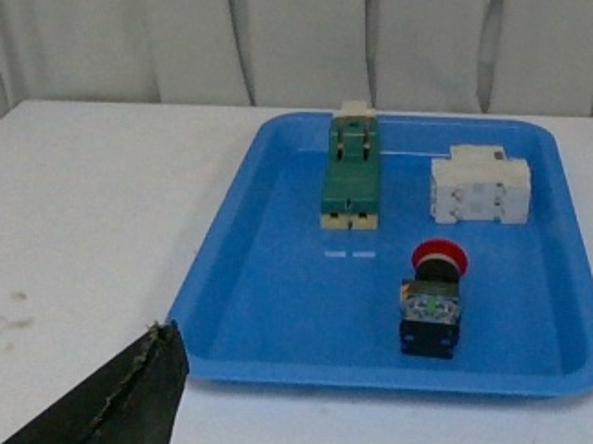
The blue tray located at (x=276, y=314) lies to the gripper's left.
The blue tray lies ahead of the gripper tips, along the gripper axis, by 29.9 cm.
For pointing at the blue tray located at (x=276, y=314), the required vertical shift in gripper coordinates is down.
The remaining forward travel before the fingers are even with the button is 27.8 cm.
